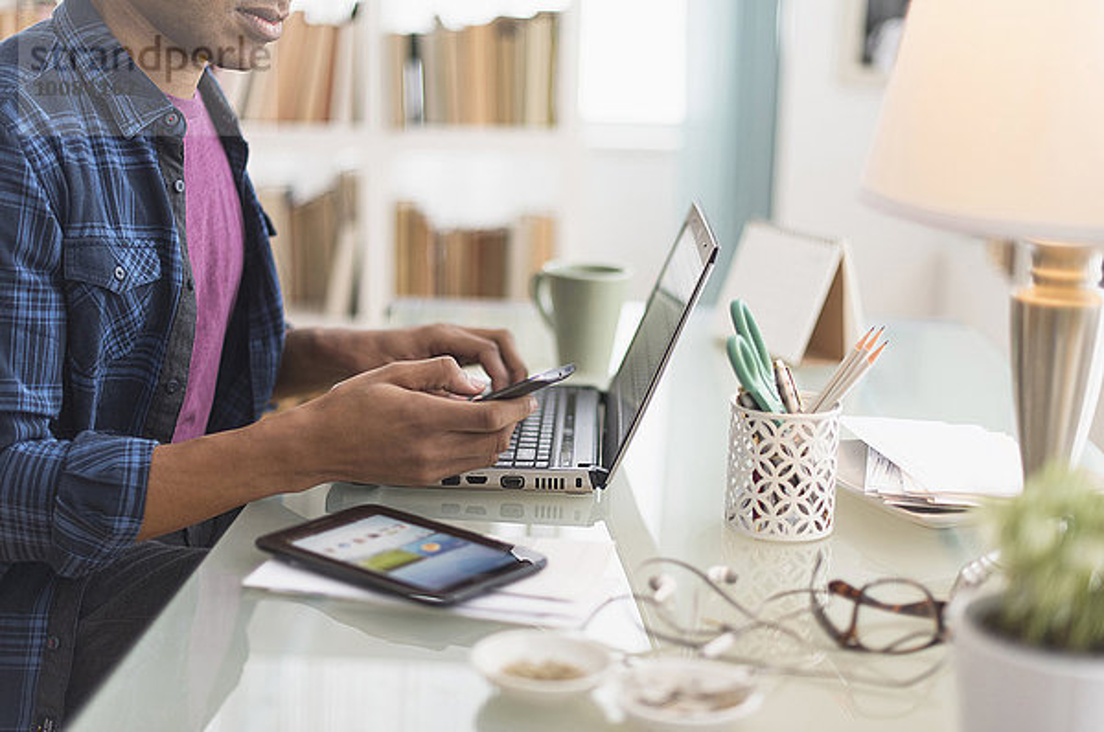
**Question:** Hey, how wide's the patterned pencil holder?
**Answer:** about 0.09 meters

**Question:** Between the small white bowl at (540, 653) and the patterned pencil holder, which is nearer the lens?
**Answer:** the small white bowl

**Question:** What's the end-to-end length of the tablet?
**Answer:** about 0.18 meters

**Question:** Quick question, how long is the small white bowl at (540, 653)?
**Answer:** about 0.08 meters

